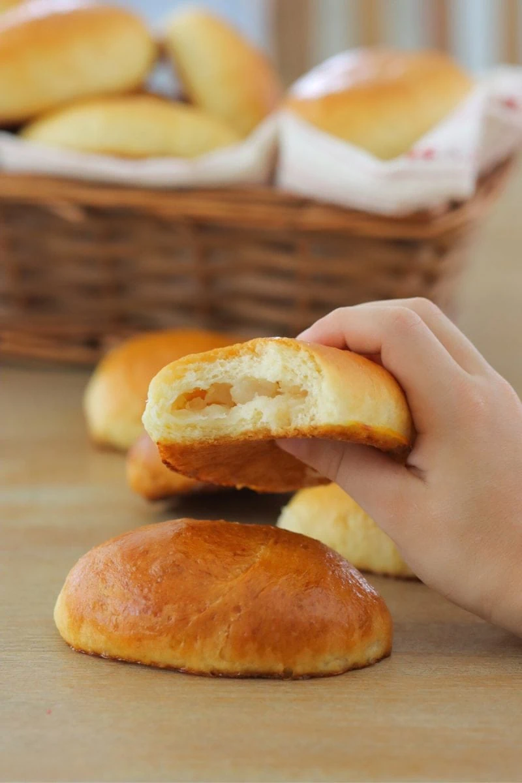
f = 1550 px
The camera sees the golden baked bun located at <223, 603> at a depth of 0.47m.
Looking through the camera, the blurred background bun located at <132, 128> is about 0.78m away.
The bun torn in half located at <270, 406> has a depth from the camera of 0.46m.
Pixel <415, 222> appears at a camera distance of 0.73m.
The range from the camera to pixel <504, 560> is 0.48m.
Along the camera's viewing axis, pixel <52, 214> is 0.82m out.
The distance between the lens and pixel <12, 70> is 0.80m.
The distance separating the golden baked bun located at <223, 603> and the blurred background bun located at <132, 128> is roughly 0.38m.
